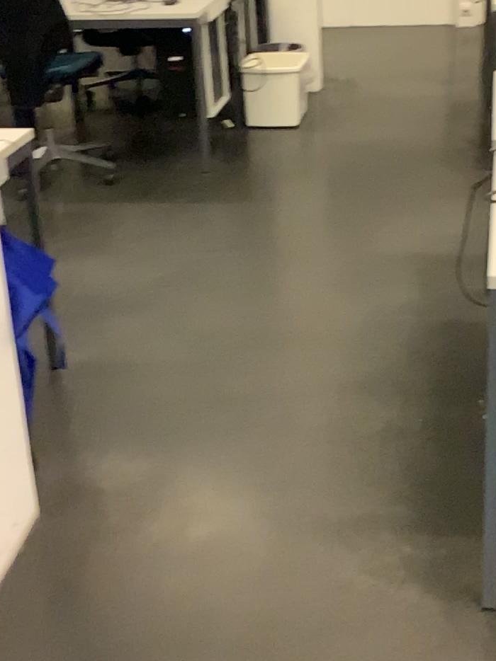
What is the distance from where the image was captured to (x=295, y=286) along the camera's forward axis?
12.6ft

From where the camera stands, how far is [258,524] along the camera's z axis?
8.59 ft

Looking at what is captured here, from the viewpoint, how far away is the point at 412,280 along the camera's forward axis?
3.81m

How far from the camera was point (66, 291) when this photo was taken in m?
3.89

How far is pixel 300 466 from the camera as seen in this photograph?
9.30 ft

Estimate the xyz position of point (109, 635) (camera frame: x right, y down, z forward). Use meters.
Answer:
(-0.27, 0.60, 2.30)

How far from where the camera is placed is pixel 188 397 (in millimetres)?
3184

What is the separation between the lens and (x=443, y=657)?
218 cm

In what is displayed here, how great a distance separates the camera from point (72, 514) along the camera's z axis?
2.70 meters

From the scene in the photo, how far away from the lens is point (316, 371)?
129 inches
